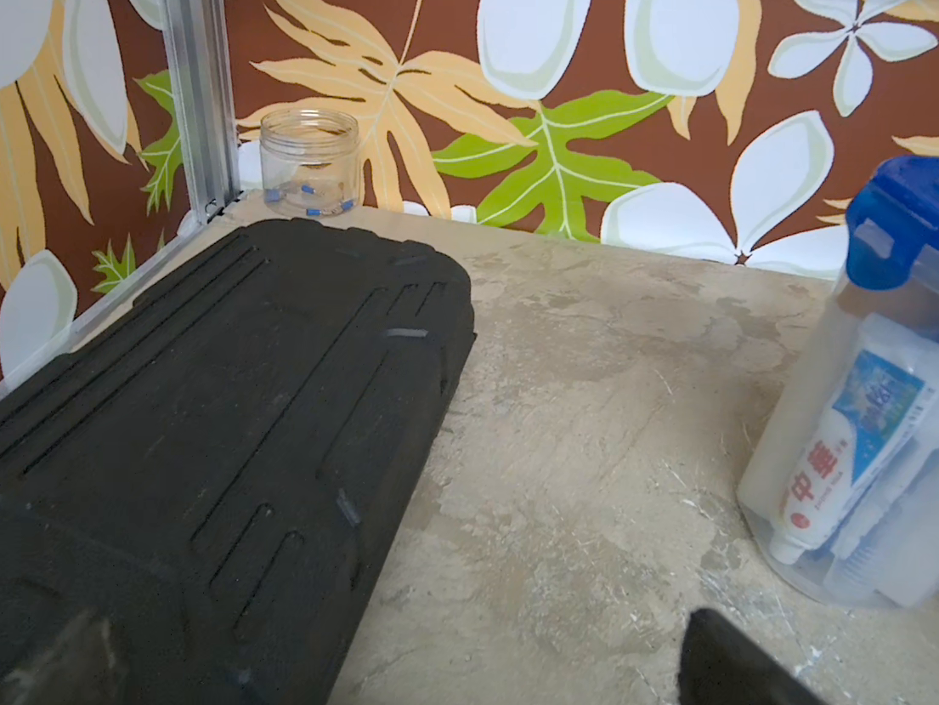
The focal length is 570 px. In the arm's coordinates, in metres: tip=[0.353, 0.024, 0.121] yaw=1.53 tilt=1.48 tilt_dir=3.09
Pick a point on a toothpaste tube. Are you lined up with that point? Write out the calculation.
Toothpaste tube: at (839, 453)
Spot straight below the gripper: below the image
Gap right in the image ≈ 0.159 m
Gap up in the image ≈ 0.094 m
Image right, in the arm's axes = (cos(yaw), sin(yaw)) = (cos(1.53), sin(1.53)) = (0.041, 0.999)
Image up, in the arm's axes = (-sin(yaw), cos(yaw)) = (-0.999, 0.041)
Move = gap right * image right + gap up * image up = 0.159 * (0.041, 0.999) + 0.094 * (-0.999, 0.041) = (-0.087, 0.163) m
New position = tip + move = (0.353, 0.024) + (-0.087, 0.163) = (0.266, 0.187) m
Length of the move = sqrt((-0.087)^2 + 0.163^2) = 0.185 m
Lined up (within 0.02 m)? 0.185 >= 0.02, so no
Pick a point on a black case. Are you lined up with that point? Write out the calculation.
Black case: at (159, 477)
Spot straight below the gripper: below the image
Gap right in the image ≈ -0.070 m
Gap up in the image ≈ 0.070 m
Image right, in the arm's axes = (cos(yaw), sin(yaw)) = (cos(1.53), sin(1.53)) = (0.041, 0.999)
Image up, in the arm's axes = (-sin(yaw), cos(yaw)) = (-0.999, 0.041)
Move = gap right * image right + gap up * image up = -0.070 * (0.041, 0.999) + 0.070 * (-0.999, 0.041) = (-0.073, -0.067) m
New position = tip + move = (0.353, 0.024) + (-0.073, -0.067) = (0.280, -0.043) m
Length of the move = sqrt((-0.073)^2 + (-0.067)^2) = 0.099 m
Lined up (within 0.02 m)? 0.099 >= 0.02, so no
